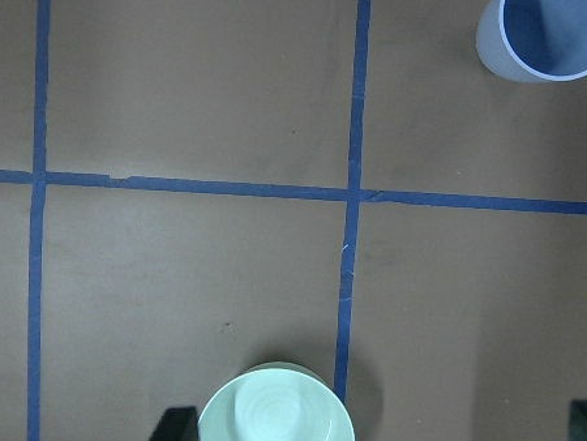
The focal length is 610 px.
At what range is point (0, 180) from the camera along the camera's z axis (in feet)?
1.578

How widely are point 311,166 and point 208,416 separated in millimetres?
205

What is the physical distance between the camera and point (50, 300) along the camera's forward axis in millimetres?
491

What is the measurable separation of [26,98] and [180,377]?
0.812 ft

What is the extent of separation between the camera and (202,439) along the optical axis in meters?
0.463

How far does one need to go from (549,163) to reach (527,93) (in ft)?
0.191

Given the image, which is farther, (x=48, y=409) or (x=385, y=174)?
(x=48, y=409)

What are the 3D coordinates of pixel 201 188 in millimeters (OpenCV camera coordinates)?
(-71, -25, 476)

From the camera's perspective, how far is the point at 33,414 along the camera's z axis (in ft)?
1.650

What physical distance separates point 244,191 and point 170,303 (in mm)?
107

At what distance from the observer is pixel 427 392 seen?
492 millimetres

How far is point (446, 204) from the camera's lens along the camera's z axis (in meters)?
0.471

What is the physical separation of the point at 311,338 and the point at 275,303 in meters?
0.040

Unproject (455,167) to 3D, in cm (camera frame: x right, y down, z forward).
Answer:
(12.7, -4.1, 46.7)

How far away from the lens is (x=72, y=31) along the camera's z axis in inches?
18.32

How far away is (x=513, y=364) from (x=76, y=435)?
357 millimetres

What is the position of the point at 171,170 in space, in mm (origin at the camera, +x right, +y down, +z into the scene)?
(-94, -39, 476)

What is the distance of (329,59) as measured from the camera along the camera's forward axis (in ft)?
1.510

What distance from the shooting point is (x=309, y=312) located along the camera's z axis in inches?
19.16
